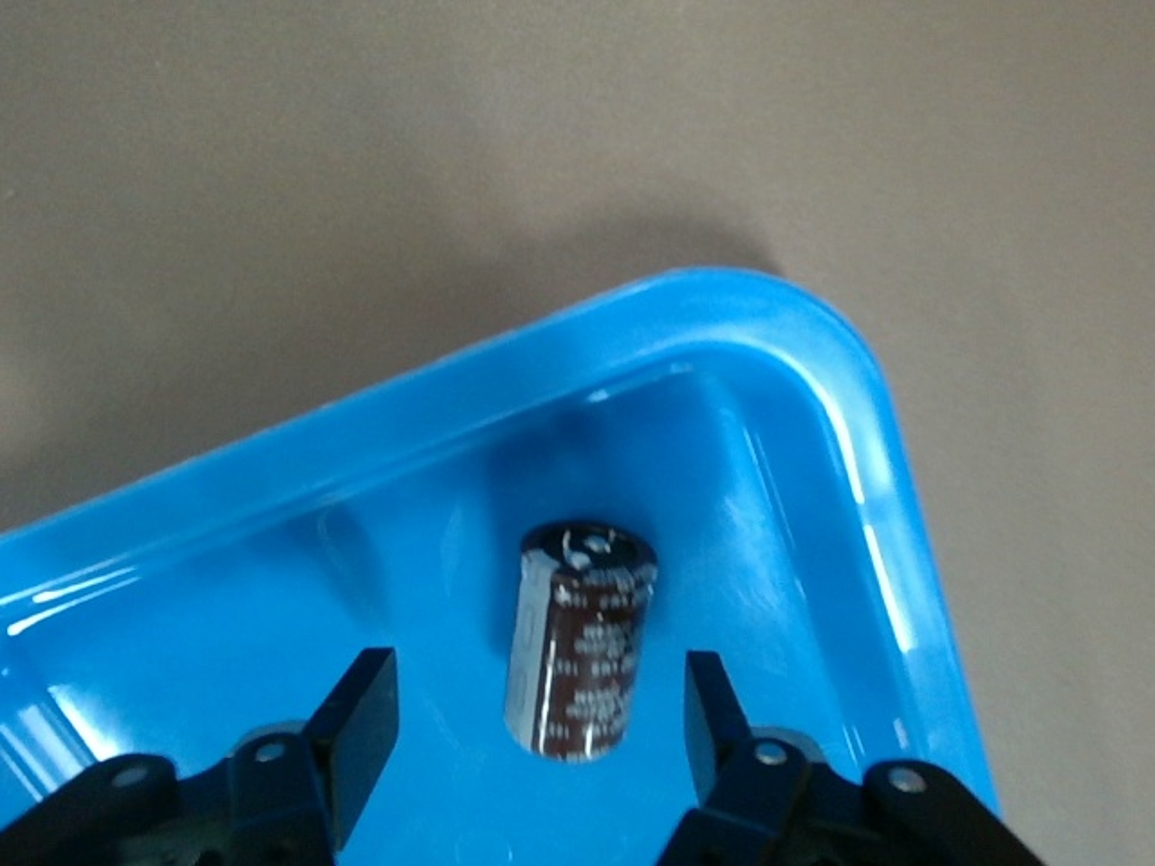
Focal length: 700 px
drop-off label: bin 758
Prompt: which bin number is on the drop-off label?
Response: bin 758

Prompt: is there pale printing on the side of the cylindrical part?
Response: Yes, it has pale text printed on its side.

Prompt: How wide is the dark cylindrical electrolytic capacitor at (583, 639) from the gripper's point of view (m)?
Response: 0.027 m.

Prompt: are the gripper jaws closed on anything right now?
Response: No, the jaws are open and not holding anything.

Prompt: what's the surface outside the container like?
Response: It's a plain grey-brown surface.

